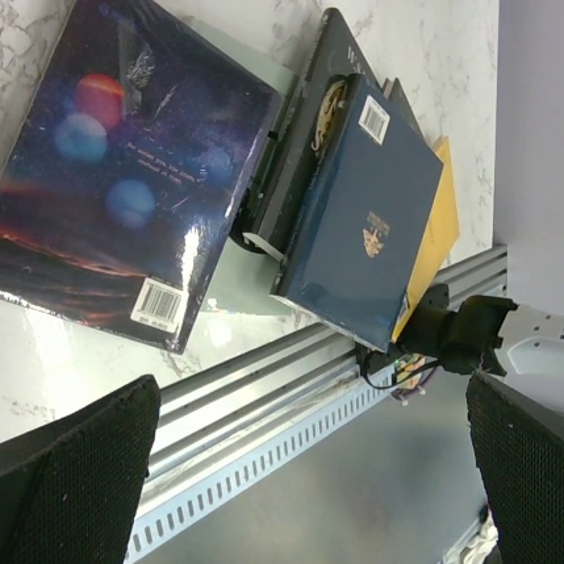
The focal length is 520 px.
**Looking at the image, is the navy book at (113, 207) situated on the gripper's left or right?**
For the navy book at (113, 207), it's left.

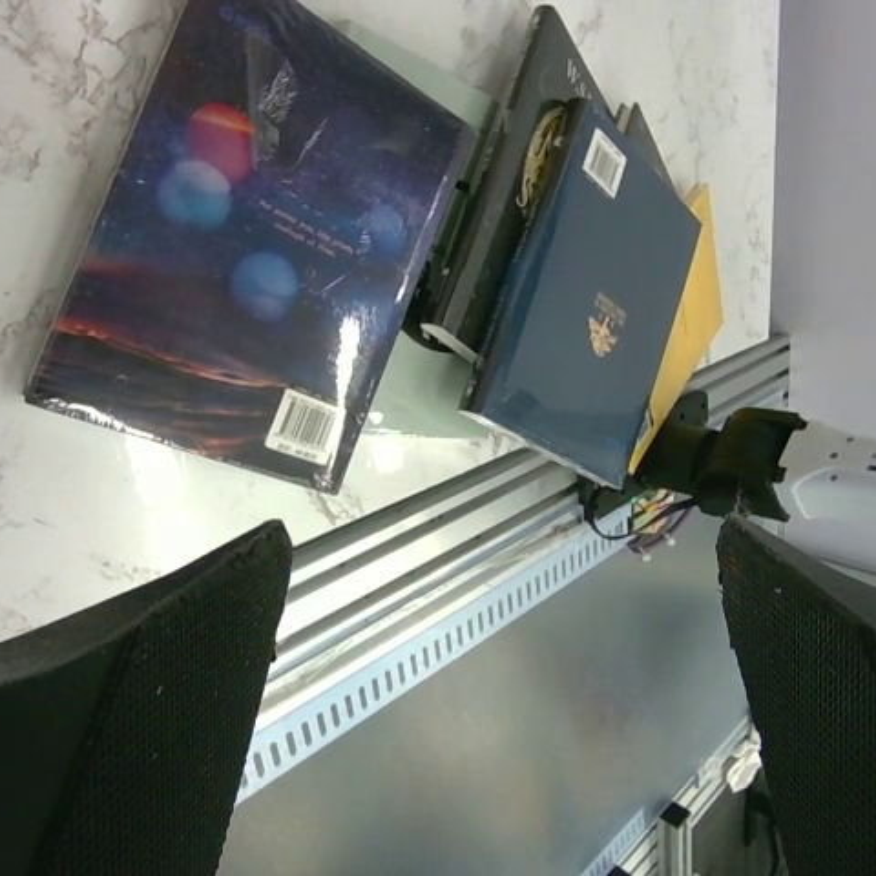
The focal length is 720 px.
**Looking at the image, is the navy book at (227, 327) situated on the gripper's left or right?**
For the navy book at (227, 327), it's left.

